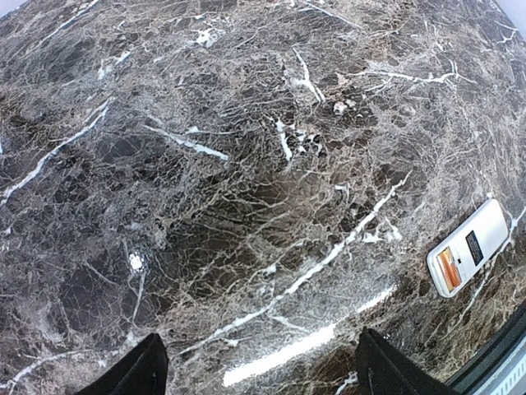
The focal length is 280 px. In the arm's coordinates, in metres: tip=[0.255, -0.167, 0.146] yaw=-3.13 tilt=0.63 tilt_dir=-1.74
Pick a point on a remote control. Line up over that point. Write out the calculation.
Remote control: pixel (468, 247)
Spot straight below the gripper: (241, 296)
Gap right in the picture ≈ 0.234 m
Gap up in the picture ≈ 0.028 m
Picture right, in the arm's axes = (cos(yaw), sin(yaw)) = (cos(-3.13), sin(-3.13)) = (-1.000, -0.012)
Picture up, in the arm's axes = (-sin(yaw), cos(yaw)) = (0.012, -1.000)
Move = gap right · picture right + gap up · picture up = 0.234 · (-1.000, -0.012) + 0.028 · (0.012, -1.000) = (-0.234, -0.031) m
New position = tip + move = (0.255, -0.167) + (-0.234, -0.031) = (0.021, -0.198) m
Length of the move = √((-0.234)² + (-0.031)²) = 0.236 m
Lined up to begin with (within 0.02 m)? 0.236 ≥ 0.02, so no
